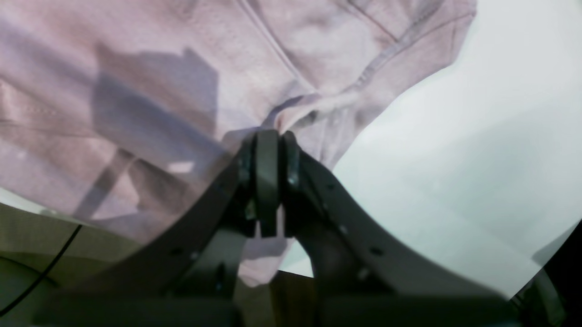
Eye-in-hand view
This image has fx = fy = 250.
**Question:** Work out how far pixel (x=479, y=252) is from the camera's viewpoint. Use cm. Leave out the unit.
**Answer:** 26.3

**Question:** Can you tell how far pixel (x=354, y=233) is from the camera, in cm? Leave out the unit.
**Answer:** 6.5

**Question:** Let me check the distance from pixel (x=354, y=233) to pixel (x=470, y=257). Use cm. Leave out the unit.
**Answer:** 27.8

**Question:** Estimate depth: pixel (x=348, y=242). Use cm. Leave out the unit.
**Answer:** 6.1

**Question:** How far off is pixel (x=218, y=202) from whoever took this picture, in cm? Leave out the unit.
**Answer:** 7.6

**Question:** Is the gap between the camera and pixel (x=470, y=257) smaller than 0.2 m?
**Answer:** No

